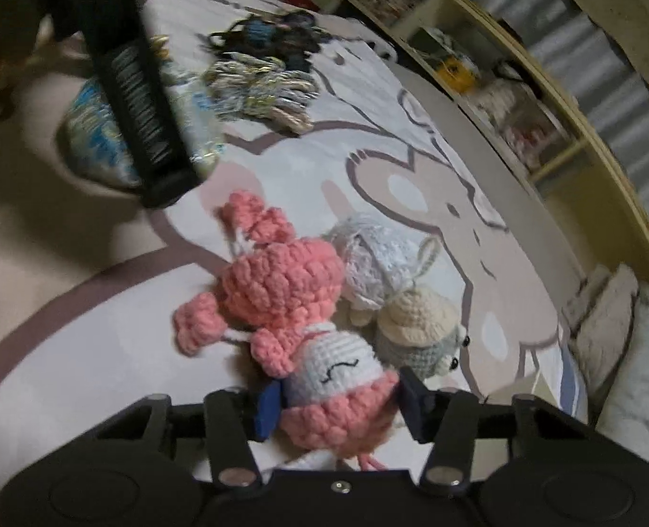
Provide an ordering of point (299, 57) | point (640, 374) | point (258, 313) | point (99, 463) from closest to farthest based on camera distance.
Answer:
point (99, 463)
point (258, 313)
point (299, 57)
point (640, 374)

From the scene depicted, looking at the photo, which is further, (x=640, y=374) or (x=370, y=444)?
(x=640, y=374)

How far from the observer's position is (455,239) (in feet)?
1.223

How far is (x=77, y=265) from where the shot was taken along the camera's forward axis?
117mm

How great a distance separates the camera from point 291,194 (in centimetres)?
23.2

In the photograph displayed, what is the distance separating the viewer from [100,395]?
0.329 feet

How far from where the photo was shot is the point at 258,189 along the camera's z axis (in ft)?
0.698

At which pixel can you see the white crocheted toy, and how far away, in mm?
(375, 258), 170 mm

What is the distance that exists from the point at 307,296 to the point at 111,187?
108mm

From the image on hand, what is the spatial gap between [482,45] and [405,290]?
4.516 ft

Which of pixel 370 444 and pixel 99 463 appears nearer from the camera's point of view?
pixel 99 463

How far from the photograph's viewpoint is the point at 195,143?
0.166 metres

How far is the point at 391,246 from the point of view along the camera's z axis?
17.2 centimetres

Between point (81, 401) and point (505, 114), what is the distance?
1.268m

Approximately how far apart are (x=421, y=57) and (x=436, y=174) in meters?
0.875

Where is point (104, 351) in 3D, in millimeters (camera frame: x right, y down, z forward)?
(-81, 31, 109)

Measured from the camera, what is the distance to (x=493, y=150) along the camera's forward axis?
93.4 centimetres

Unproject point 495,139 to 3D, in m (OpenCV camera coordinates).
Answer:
(0.531, -0.400, 0.978)
